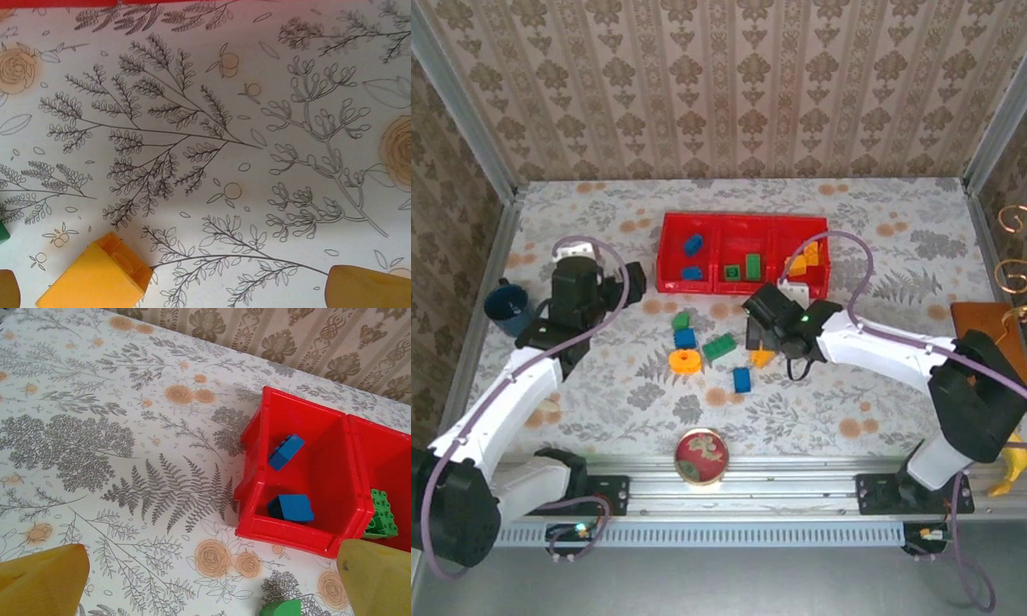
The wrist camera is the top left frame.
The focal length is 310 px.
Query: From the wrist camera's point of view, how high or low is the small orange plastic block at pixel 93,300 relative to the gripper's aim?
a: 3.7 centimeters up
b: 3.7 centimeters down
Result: b: 3.7 centimeters down
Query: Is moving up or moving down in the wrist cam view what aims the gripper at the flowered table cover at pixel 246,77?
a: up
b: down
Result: a: up
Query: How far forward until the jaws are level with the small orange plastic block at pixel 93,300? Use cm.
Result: 2.7 centimeters
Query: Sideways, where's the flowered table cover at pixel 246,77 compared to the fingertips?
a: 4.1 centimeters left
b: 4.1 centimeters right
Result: b: 4.1 centimeters right
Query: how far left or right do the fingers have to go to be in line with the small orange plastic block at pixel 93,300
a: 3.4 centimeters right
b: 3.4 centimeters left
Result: b: 3.4 centimeters left
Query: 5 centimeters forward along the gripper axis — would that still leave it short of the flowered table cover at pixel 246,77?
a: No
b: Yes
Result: b: Yes
